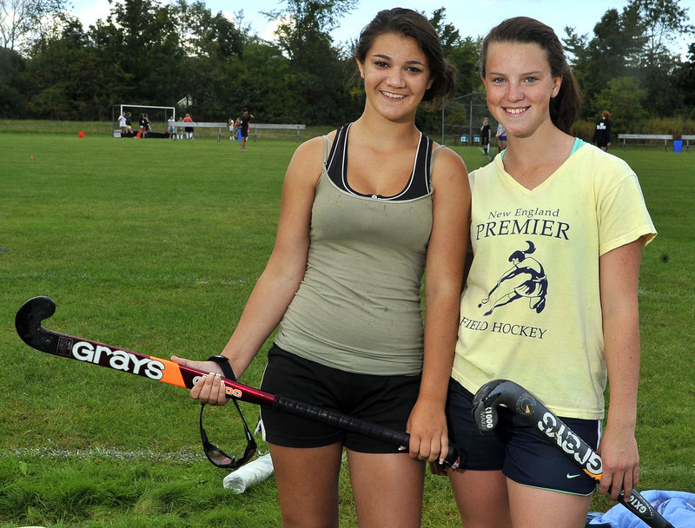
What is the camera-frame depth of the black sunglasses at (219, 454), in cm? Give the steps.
Opposite edges: (233, 400), (233, 469)
Actual size across the view ≈ 23.3 cm
Size in the image = 469 − 400 = 69 px
Focal length ≈ 780 px
Distance = focal length × actual size / size in the image = 780 × 23.3 / 69 = 263.4 cm
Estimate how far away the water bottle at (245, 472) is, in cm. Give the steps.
Opposite edges: (224, 488), (272, 461)
Actual size across the view ≈ 27.5 cm
Size in the image = √((272 − 224)² + (488 − 461)²) = 55 px
Distance = focal length × actual size / size in the image = 780 × 27.5 / 55 = 390.0 cm
